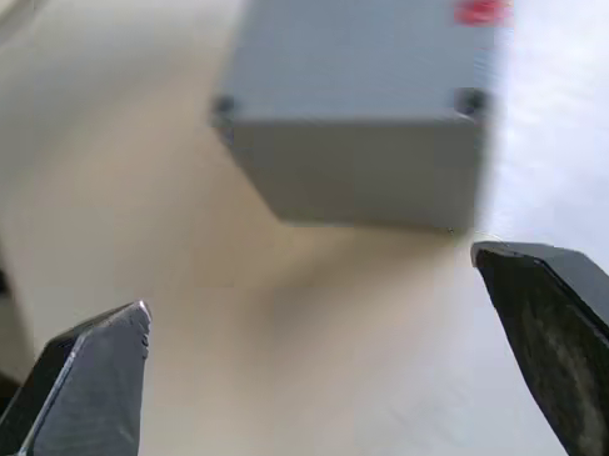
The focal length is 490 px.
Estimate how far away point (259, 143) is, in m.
0.15
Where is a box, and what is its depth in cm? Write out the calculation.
Pixel: (374, 106)
Edges: (219, 84), (489, 100)
Size in pixels = √((489 - 219)² + (100 - 84)²) = 270 px
Physical size ≈ 7.5 cm
Distance from the camera = focal length × physical size / size in pixels = 490 × 7.5 / 270 = 13.6 cm
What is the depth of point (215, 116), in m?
0.14
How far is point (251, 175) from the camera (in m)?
0.17
